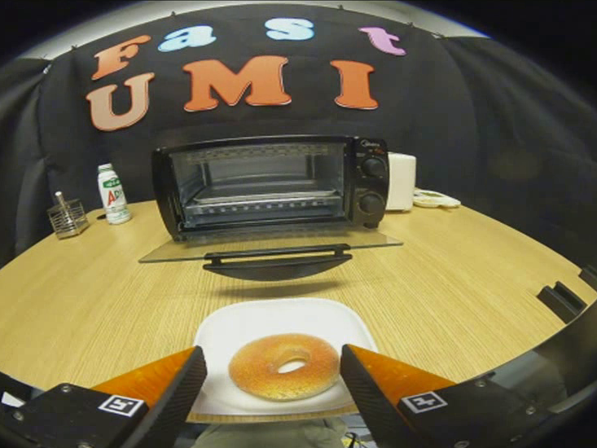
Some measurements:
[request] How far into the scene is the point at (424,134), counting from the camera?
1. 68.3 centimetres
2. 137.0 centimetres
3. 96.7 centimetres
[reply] 3.
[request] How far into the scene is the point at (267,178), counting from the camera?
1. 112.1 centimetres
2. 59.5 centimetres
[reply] 2.
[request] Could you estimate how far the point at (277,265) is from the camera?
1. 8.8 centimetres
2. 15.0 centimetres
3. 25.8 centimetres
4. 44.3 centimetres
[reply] 3.
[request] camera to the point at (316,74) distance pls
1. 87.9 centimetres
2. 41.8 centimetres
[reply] 1.
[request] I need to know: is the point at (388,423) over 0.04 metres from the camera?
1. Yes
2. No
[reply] 1.
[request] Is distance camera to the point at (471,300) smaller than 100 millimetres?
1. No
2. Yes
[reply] 1.
